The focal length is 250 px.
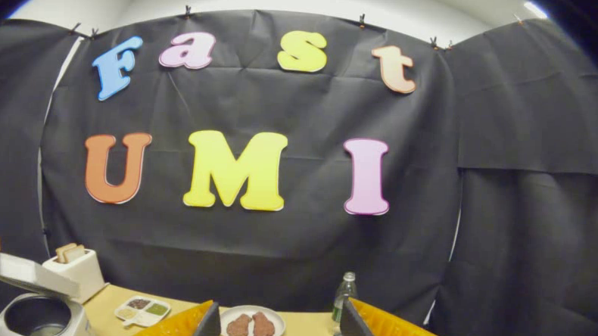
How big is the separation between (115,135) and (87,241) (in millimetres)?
501

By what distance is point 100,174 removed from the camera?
714 millimetres

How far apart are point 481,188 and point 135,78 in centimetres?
148.0

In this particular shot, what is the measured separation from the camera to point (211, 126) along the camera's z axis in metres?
0.842

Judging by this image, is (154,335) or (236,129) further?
(236,129)

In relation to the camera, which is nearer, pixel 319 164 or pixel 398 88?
pixel 319 164

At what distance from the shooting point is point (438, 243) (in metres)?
0.853

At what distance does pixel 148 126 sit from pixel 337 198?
0.771m

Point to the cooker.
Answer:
(41,322)

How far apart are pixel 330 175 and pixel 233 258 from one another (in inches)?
18.69

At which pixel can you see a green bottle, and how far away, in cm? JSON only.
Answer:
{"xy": [346, 292], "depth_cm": 54.9}

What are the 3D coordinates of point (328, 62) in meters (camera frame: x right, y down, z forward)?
(0.131, -0.521, 0.949)

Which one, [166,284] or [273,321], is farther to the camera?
[166,284]

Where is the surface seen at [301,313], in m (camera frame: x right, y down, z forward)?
(0.018, 0.521, 0.644)

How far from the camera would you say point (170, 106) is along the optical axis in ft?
2.665

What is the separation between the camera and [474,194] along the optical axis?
0.790 m

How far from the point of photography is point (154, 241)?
0.726 metres

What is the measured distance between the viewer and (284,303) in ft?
2.477

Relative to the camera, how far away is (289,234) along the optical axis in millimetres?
803
